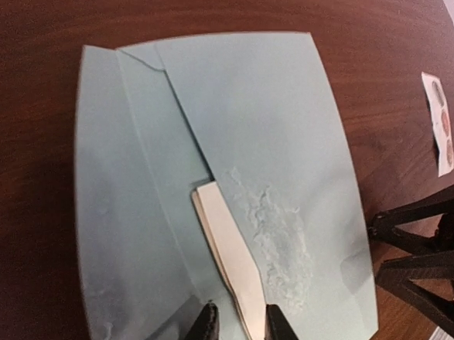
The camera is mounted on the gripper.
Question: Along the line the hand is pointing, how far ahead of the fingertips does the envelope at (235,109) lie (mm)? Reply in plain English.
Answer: Moving straight along its axis, the tool tip reaches the level of the envelope at (235,109) after 53 mm.

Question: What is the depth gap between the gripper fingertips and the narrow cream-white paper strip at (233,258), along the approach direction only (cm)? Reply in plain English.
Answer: Along the tool axis, the narrow cream-white paper strip at (233,258) sits beyond the tool tip by 2 cm.

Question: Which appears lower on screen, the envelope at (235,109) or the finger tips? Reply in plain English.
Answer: The finger tips are lower in the shot.

